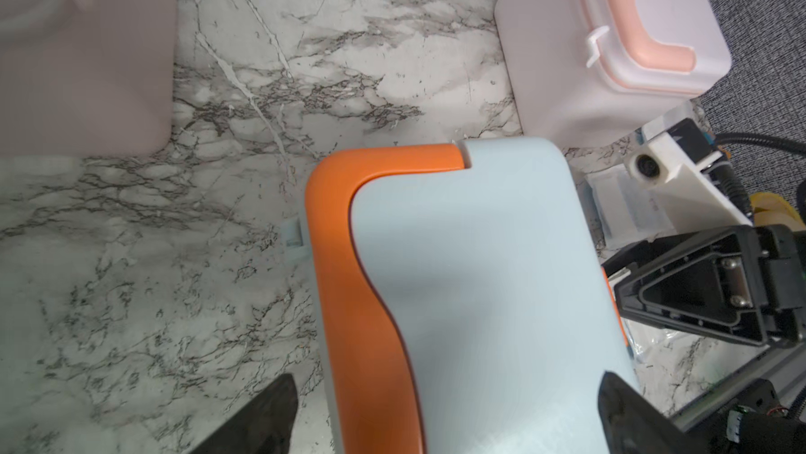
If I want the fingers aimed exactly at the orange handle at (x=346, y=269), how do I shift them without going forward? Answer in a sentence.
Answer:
Move 4.0 centimetres to the left and 1.1 centimetres up.
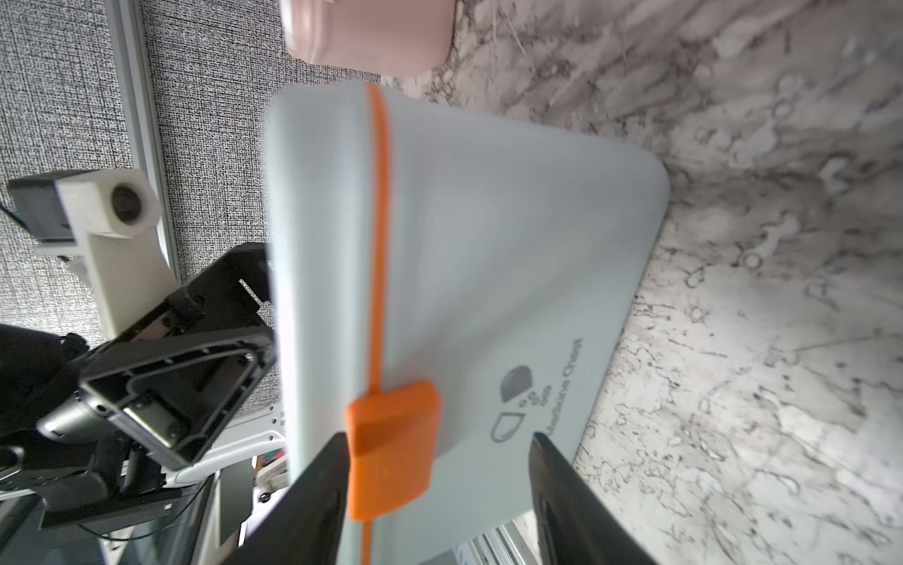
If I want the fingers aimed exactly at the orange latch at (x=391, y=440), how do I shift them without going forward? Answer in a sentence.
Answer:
Move 1.5 centimetres to the left and 0.4 centimetres up.
